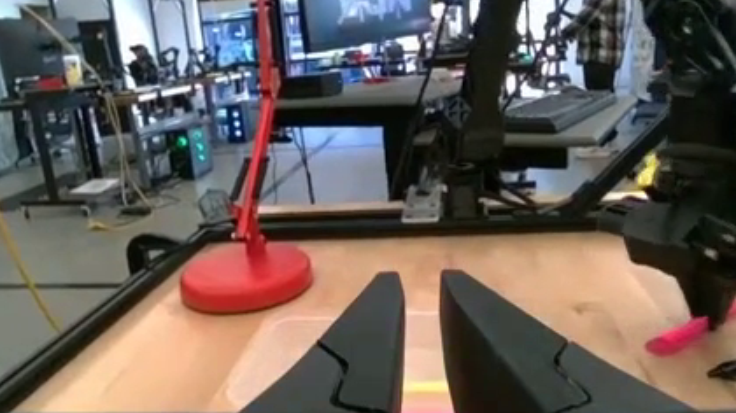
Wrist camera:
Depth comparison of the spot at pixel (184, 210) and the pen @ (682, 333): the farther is the spot at pixel (184, 210).
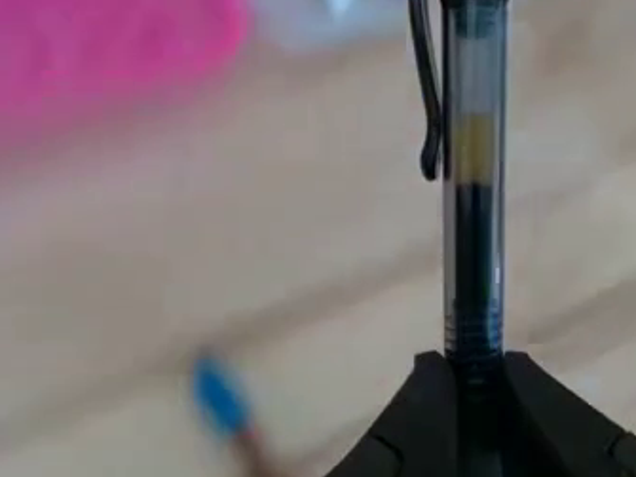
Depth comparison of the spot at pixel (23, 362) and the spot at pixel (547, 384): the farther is the spot at pixel (23, 362).
